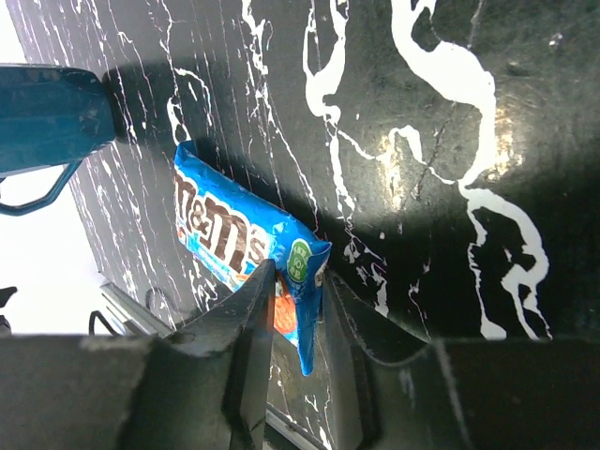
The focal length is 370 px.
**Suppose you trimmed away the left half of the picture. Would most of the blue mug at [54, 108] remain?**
no

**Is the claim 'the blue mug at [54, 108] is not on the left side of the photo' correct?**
no

